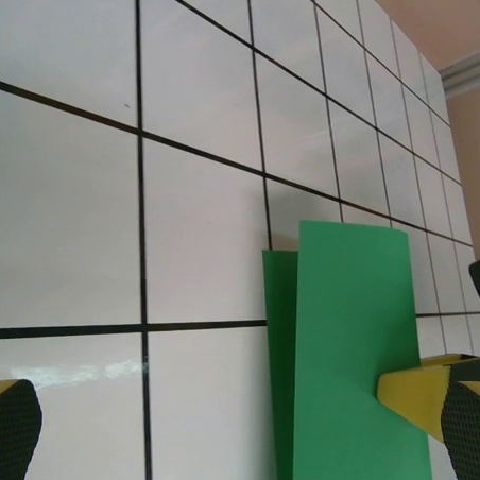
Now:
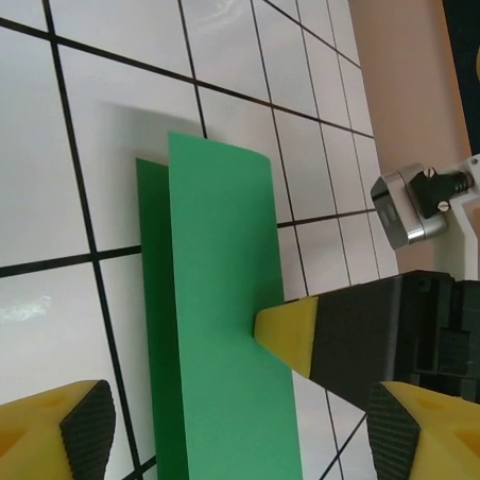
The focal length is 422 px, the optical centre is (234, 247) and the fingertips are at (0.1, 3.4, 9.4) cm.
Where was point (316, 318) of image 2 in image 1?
[449, 384]
